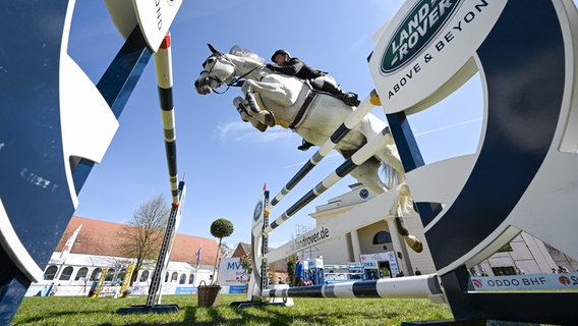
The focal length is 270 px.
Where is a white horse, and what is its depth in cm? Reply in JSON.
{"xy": [300, 112], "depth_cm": 234.5}
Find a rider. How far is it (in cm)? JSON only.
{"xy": [312, 77], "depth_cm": 272.8}
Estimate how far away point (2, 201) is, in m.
0.810
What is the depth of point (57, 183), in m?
0.925
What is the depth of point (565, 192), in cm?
86.6
